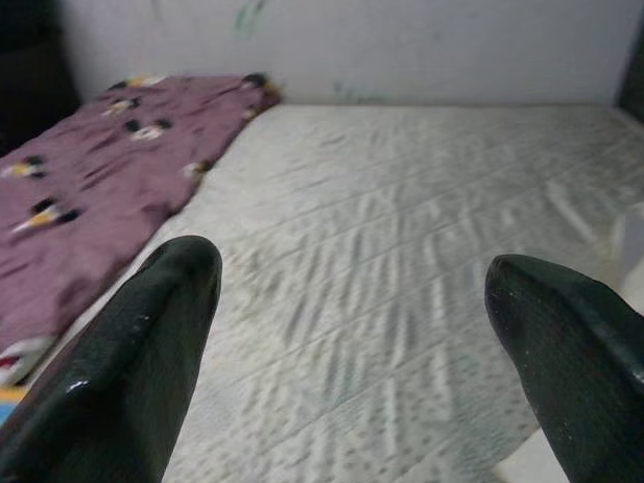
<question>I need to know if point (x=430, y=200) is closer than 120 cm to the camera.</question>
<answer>yes</answer>
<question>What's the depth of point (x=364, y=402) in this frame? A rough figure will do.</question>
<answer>50 cm</answer>
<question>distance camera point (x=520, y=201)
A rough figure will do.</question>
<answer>85 cm</answer>
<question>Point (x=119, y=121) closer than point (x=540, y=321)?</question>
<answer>no</answer>
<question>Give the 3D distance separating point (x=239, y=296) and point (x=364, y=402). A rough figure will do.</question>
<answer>26 cm</answer>
